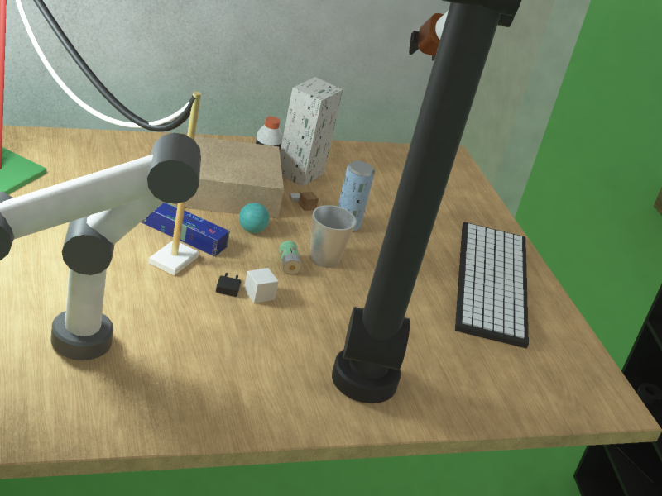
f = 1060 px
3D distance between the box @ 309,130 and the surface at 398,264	2 feet
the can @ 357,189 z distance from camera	7 feet
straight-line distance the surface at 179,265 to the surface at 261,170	1 foot
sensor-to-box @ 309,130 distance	7 feet
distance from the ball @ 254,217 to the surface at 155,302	1 foot
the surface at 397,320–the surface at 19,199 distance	2 feet
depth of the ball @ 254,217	6 feet
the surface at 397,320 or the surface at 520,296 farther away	the surface at 520,296
